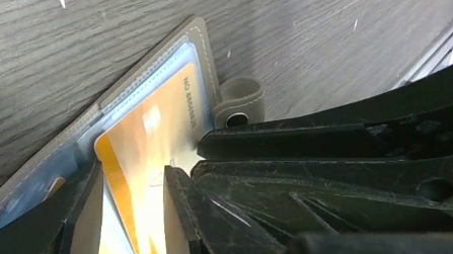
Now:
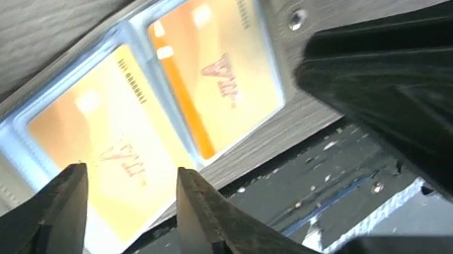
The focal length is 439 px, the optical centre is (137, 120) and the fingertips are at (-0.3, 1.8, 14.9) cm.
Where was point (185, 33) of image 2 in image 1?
[135, 141]
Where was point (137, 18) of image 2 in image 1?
[85, 135]
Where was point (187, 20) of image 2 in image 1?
[138, 126]
